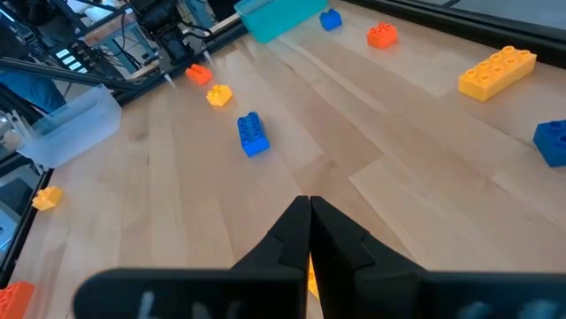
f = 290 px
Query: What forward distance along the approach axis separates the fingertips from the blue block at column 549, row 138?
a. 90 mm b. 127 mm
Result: b.
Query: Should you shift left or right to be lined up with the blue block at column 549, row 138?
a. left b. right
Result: b.
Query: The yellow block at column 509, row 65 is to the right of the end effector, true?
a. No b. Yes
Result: b.
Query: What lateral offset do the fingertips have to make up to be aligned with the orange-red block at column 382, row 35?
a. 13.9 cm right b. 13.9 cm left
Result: a.
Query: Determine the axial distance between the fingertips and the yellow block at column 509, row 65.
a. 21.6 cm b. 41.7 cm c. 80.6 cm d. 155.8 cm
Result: a.
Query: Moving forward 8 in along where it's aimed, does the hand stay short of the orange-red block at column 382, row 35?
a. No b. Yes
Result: b.
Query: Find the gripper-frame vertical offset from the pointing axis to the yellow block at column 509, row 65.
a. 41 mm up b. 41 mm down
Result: a.
